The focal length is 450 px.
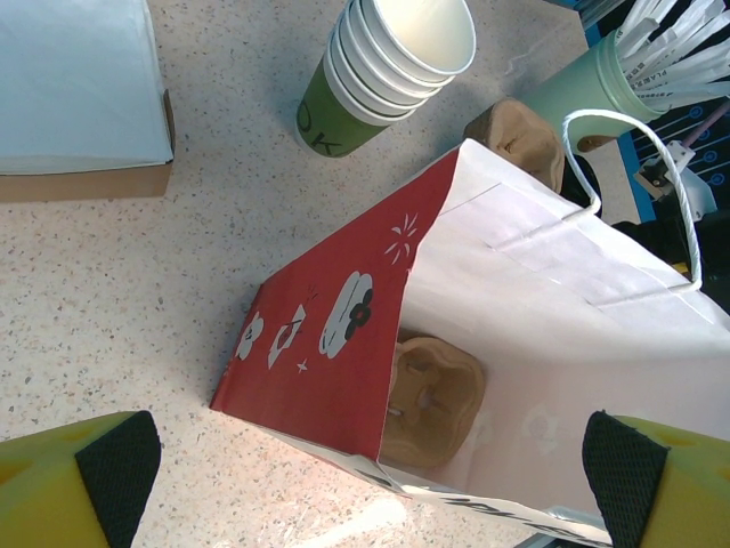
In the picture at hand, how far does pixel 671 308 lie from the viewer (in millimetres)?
226

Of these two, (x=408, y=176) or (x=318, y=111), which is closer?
(x=318, y=111)

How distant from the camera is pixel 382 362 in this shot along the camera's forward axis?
140mm

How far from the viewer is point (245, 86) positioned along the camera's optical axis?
1.354 ft

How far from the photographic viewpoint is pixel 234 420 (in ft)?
1.129

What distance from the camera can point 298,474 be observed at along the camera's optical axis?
1.178 ft

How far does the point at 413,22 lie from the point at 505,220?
0.647 feet

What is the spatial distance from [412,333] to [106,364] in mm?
234

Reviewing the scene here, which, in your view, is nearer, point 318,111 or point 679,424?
point 679,424

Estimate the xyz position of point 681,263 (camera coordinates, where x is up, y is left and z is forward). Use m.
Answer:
(0.009, -0.279, 0.387)

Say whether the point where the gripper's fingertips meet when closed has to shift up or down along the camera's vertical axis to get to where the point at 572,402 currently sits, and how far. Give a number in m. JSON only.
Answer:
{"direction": "down", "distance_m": 0.058}

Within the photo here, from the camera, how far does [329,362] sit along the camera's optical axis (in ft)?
0.584

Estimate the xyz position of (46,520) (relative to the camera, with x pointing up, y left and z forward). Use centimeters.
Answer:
(-3.5, 4.5, 6.3)

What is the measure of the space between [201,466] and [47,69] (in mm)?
288

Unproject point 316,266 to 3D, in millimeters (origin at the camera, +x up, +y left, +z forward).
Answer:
(4, 27, 252)

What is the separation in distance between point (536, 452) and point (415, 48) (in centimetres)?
30.8

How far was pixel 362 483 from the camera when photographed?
38.3 cm

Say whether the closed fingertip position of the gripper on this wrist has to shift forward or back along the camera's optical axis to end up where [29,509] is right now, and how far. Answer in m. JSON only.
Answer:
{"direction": "back", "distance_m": 0.033}

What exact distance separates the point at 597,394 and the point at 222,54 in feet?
1.382

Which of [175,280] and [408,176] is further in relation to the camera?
[408,176]

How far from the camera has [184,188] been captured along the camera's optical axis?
14.35 inches

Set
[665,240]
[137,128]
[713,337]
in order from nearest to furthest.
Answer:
[713,337] → [137,128] → [665,240]

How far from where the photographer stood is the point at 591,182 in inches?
22.24

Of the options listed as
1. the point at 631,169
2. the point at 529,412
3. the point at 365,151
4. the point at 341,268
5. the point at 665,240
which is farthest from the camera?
the point at 631,169

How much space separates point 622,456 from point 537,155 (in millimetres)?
469

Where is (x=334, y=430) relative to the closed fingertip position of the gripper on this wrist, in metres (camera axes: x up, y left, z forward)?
(-0.017, 0.011, 0.052)

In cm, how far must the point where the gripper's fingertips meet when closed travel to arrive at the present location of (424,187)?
10.5
